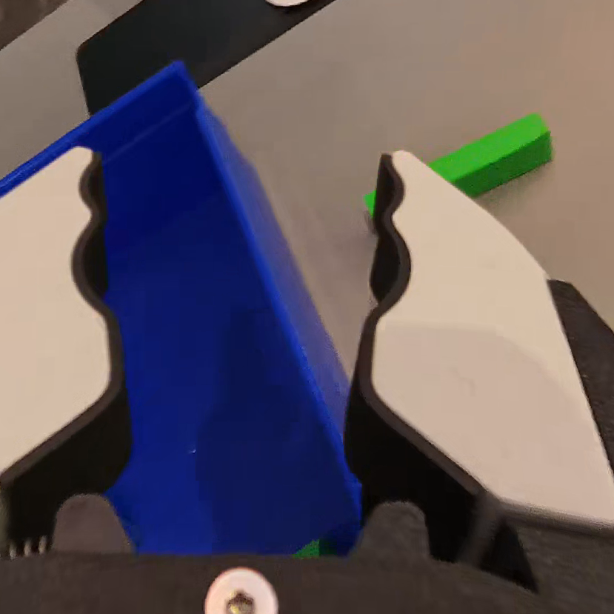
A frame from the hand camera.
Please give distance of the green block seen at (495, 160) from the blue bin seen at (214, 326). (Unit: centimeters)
roughly 17.7 cm
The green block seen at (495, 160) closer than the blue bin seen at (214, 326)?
yes
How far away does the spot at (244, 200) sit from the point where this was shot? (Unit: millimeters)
roughly 253 mm
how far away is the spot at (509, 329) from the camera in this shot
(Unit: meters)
roughly 0.088 m
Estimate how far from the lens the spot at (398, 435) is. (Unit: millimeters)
roughly 74 mm
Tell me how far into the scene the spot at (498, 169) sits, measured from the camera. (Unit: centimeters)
roughly 29.1 cm
